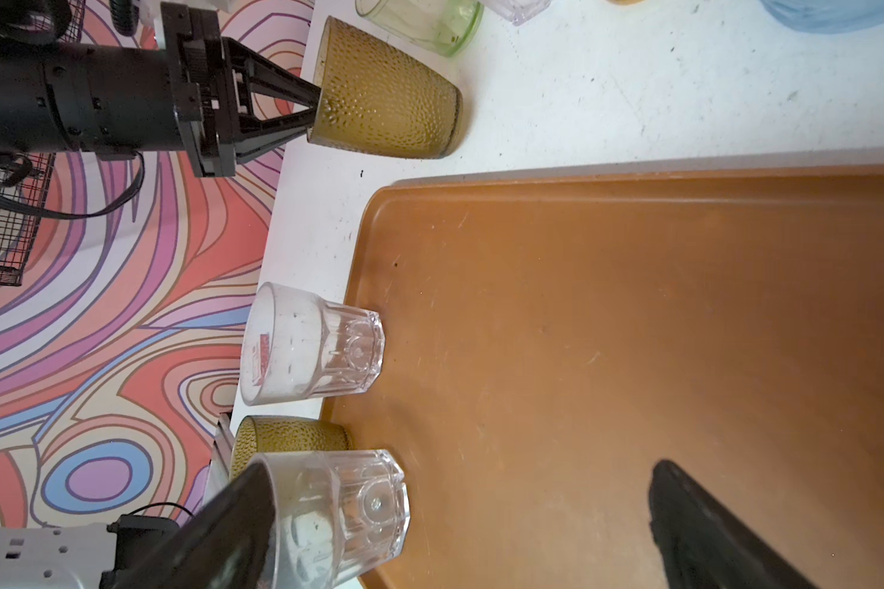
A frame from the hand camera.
Operator: Camera view: the orange-brown tray @ (710, 333) left or right of the gripper?
Robot: right
Operator: Along the direction of approach, how far does the orange-brown tray @ (710, 333) lie ahead of the tips? [centimeters]
Robot: about 6.3 centimetres
